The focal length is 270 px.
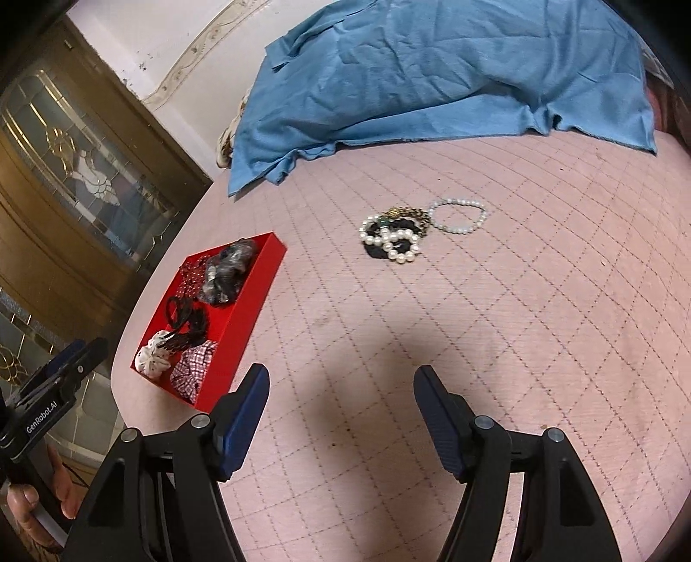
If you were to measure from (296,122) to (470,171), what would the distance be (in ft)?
1.24

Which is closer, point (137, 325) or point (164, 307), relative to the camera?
point (164, 307)

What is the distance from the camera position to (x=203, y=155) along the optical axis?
103.0 cm

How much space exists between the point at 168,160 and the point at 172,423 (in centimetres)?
118.0

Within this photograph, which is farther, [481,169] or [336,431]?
[481,169]

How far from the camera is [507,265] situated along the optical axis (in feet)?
0.64

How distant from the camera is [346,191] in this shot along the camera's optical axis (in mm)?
371

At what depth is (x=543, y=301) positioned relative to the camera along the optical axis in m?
0.16

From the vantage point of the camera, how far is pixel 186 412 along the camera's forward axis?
26.4 cm

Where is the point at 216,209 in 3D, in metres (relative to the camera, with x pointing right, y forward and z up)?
(-0.331, 0.621, 0.238)

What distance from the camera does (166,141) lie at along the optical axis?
0.87m

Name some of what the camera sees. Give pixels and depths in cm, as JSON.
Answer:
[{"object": "pearl beads", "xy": [397, 241], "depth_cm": 25.6}, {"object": "bed cover", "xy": [475, 346], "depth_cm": 17.7}]

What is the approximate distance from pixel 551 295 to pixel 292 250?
0.994 feet

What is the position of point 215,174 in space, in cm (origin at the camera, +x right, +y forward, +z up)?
(-62.3, 110.8, 61.9)

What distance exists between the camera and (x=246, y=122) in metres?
0.56

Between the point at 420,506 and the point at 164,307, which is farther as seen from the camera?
the point at 164,307

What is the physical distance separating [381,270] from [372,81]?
0.36m

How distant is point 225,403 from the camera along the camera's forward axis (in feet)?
0.27
